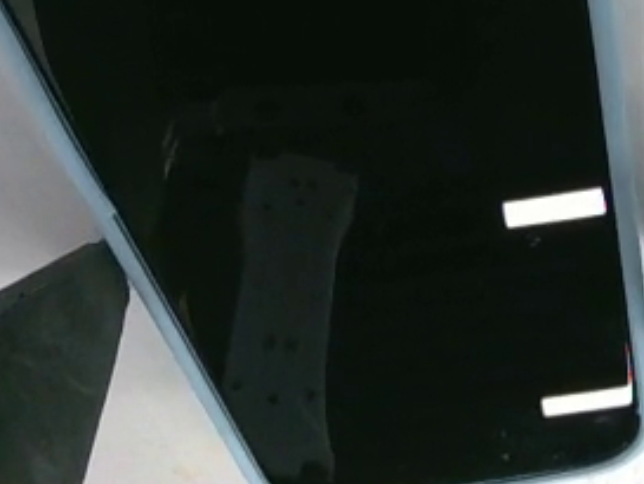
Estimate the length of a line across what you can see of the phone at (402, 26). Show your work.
Actual size ≈ 7.2 cm
Opposite edges: (22, 73), (608, 2)
Size in pixels = √((608 − 22)² + (73 − 2)²) = 590 px
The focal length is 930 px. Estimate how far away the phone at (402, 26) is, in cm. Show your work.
Distance = focal length × actual size / size in pixels = 930 × 7.2 / 590 = 11.3 cm
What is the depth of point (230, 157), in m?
0.122
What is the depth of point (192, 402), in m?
0.167
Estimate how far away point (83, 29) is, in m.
0.110
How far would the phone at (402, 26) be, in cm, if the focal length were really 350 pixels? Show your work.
Distance = focal length × actual size / size in pixels = 350 × 7.2 / 590 = 4.3 cm
